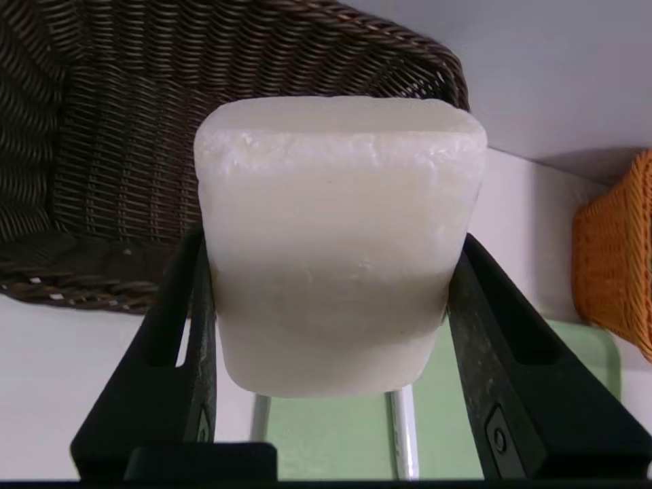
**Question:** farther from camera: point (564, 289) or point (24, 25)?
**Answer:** point (564, 289)

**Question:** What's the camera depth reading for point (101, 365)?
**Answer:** 0.286 metres

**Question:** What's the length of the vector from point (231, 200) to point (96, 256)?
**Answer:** 0.191 metres

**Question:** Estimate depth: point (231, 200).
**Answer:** 0.097 metres

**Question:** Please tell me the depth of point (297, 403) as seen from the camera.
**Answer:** 0.339 metres

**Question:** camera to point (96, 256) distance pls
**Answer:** 0.248 metres

